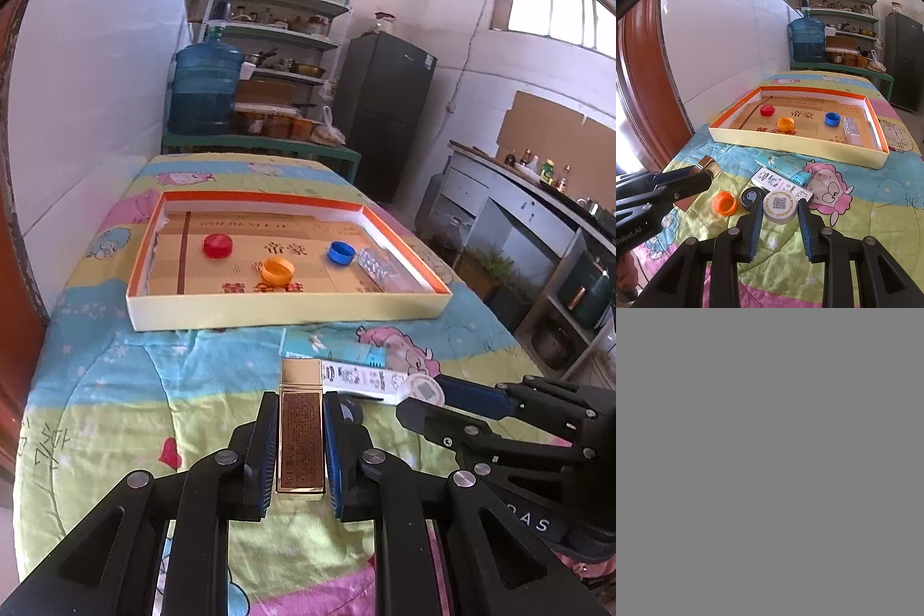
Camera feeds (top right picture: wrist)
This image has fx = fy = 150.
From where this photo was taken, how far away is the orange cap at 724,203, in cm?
The orange cap at 724,203 sits about 16.9 cm away.
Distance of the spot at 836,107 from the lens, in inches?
Estimated at 12.3 in.
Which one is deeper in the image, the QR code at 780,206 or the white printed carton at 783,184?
The white printed carton is further.
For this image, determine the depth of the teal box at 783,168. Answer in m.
Maybe 0.186 m.
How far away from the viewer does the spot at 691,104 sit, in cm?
That's 29.8 cm.
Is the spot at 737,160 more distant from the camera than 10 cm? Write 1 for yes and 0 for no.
1
